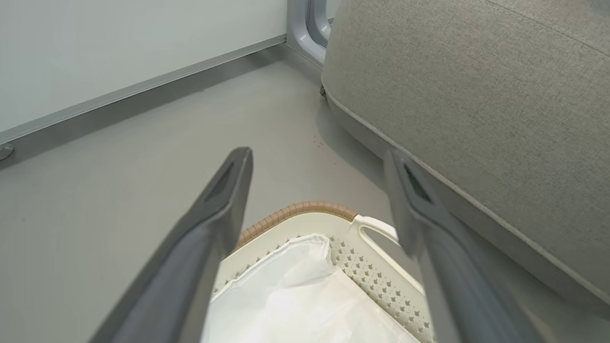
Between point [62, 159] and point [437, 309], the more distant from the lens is point [62, 159].
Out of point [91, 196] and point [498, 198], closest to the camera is point [498, 198].
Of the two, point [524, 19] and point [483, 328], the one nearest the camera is point [483, 328].
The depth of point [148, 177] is 22 inches.
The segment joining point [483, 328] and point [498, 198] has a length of 16 inches.
